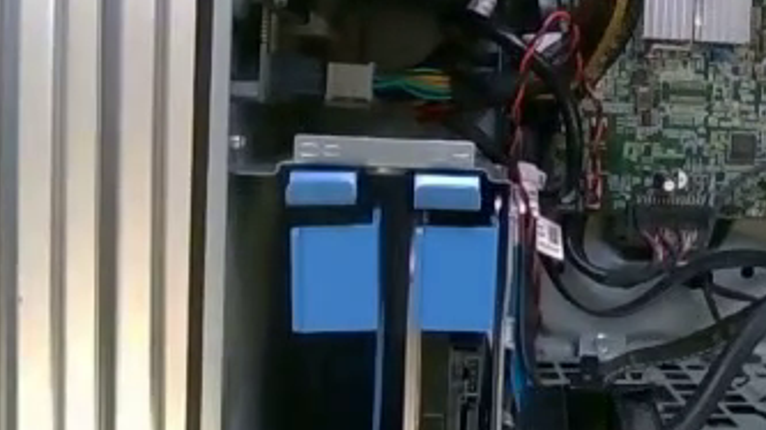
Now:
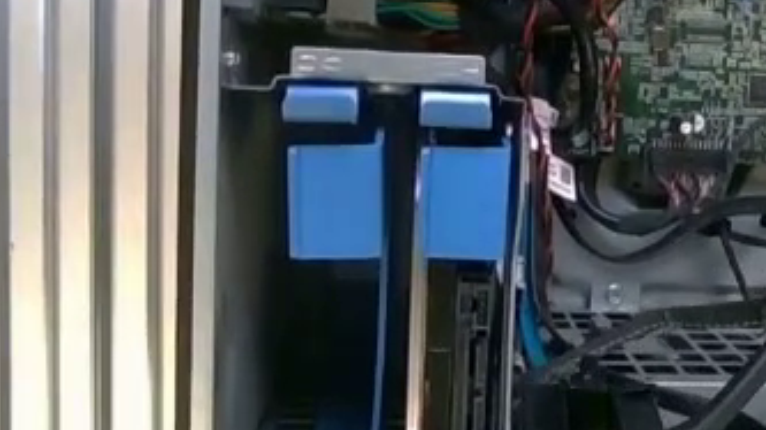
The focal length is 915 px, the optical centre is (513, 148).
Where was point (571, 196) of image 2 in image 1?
[559, 255]
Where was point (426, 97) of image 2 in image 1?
[420, 181]
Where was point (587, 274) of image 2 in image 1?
[576, 325]
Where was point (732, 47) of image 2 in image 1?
[713, 106]
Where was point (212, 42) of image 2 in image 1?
[221, 129]
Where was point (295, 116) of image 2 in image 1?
[298, 200]
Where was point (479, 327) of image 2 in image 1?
[470, 394]
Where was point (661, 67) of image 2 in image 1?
[645, 127]
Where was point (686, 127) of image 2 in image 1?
[669, 184]
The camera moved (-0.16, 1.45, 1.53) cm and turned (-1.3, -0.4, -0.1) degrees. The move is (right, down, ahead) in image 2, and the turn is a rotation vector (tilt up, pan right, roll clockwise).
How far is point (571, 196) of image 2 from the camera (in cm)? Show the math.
In image 1: (559, 255)
Lens distortion: small
Corrected for the turn = (559, 255) rotated by (1.3, 0.4, 0.1) degrees = (565, 234)
Parallax in y = 234 − 196 = 38 px
Pixels from centre = 234 − 148 = 86 px
Depth = (focal length × move down − pixels from centre × move ahead) / parallax = (915 × 1.45 − 86 × 1.53) / 38 = (1326.75 − 131.58) / 38 = 1195.17 / 38 = 31.5 cm
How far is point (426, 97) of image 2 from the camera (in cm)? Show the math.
In image 1: (420, 181)
Lens distortion: small
Corrected for the turn = (420, 181) rotated by (1.3, 0.4, 0.1) degrees = (426, 160)
Parallax in y = 160 − 97 = 63 px
Pixels from centre = 160 − 148 = 12 px
Depth = (focal length × move down − pixels from centre × move ahead) / parallax = (915 × 1.45 − 12 × 1.53) / 63 = (1326.75 − 18.36) / 63 = 1308.39 / 63 = 20.8 cm
